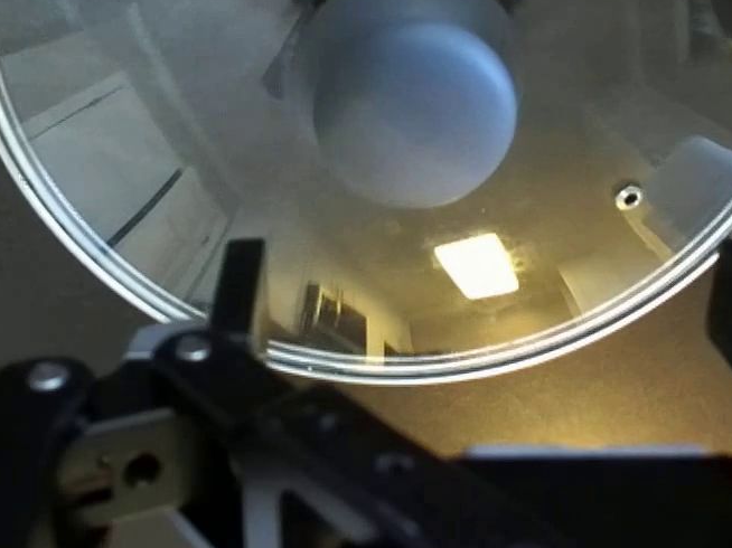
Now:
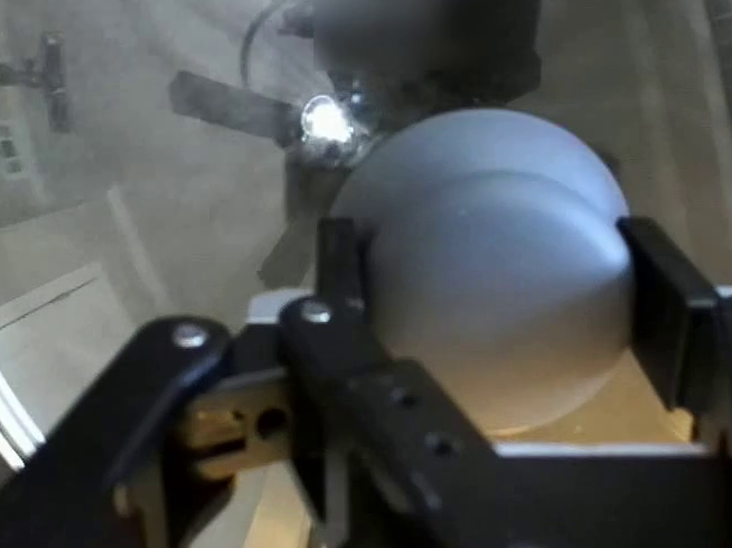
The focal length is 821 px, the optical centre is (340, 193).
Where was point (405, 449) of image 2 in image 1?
on the gripper
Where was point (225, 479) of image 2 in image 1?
on the gripper
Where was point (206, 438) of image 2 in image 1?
on the gripper
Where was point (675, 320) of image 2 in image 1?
on the gripper
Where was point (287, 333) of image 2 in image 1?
on the gripper
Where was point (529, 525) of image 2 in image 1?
on the gripper
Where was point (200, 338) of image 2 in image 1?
on the gripper
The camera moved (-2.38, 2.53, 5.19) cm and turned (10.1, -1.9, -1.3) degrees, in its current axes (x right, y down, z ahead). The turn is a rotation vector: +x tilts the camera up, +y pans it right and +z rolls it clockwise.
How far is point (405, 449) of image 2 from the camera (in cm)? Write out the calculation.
Same point in image 1: it moves with the camera, so can't triangulate
Depth ≈ 8.7 cm
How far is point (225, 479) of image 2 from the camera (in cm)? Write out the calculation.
Same point in image 1: it moves with the camera, so can't triangulate
Depth ≈ 11.8 cm
